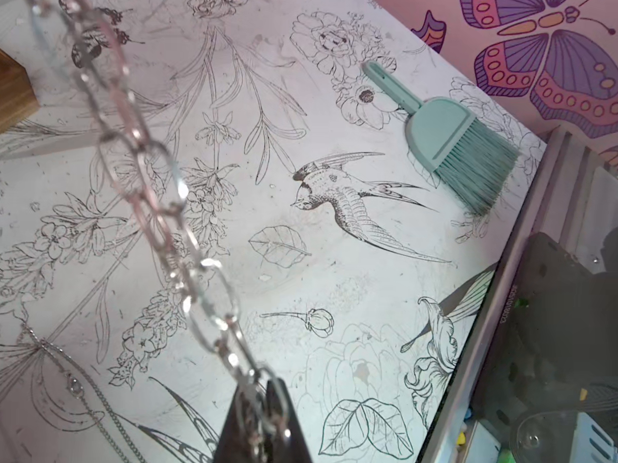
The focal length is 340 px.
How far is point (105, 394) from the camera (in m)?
0.194
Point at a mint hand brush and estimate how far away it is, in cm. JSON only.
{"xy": [458, 149], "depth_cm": 36.9}
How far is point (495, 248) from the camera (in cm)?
32.9
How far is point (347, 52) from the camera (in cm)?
41.1
